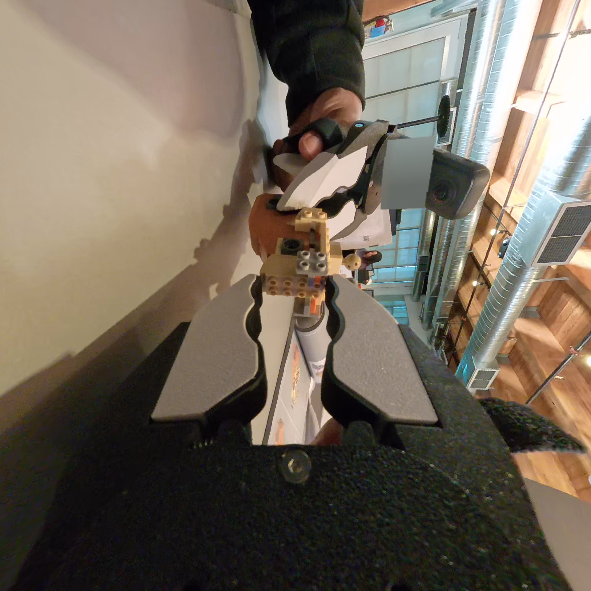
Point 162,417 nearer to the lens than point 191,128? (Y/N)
Y.
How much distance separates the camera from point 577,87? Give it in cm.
I'd say 206 cm.
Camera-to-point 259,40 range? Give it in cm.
The camera is 25 cm from point 259,40.
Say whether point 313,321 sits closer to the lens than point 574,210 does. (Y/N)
Y.
